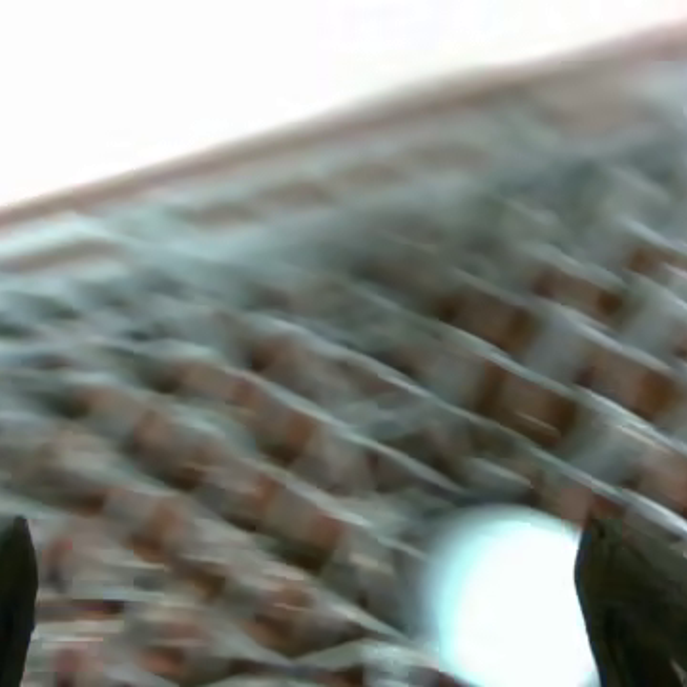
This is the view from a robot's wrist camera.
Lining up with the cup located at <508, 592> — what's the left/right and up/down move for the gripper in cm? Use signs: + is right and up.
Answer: [+9.4, -16.2]
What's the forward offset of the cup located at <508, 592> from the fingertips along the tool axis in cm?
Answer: 14.9
